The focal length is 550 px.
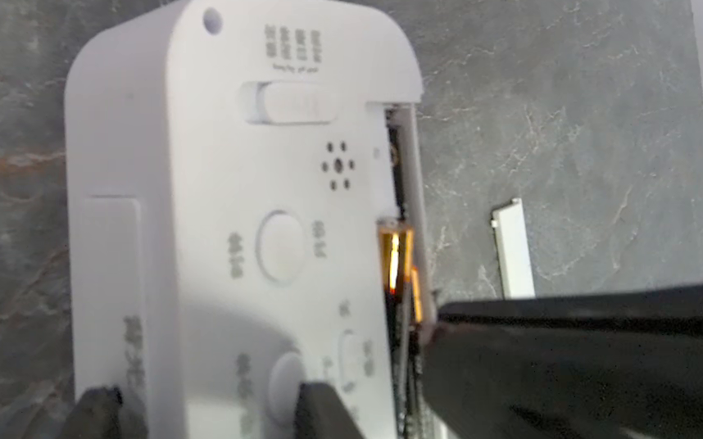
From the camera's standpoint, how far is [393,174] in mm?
131

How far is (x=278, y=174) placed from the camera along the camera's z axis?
101 millimetres

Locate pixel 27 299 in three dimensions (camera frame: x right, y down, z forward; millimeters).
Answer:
(-67, 17, 108)

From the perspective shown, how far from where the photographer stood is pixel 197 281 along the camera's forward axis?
8.7 centimetres

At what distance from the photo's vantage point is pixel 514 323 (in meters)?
0.114

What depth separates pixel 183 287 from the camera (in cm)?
8.5

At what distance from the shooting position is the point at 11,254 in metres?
0.105

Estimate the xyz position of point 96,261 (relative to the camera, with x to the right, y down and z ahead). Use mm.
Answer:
(-49, 8, 101)

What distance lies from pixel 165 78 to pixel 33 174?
0.048m

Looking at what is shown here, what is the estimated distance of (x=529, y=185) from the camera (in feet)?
0.987

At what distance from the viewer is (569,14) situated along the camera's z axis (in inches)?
13.95

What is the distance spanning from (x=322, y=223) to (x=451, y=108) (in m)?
0.151

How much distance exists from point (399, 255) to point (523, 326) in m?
0.027

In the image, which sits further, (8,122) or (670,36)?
(670,36)

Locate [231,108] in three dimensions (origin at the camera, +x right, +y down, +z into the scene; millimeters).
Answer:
(-20, -18, 92)

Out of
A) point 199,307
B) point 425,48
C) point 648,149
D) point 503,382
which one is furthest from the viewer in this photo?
point 648,149

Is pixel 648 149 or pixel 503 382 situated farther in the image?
pixel 648 149

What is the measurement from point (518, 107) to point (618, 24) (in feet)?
0.582

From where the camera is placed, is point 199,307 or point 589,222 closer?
point 199,307

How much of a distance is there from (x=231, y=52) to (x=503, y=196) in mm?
206

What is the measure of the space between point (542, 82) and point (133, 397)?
0.920ft

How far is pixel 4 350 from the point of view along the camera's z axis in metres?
0.105

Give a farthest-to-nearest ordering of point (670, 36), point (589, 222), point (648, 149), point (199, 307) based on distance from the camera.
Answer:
point (670, 36), point (648, 149), point (589, 222), point (199, 307)
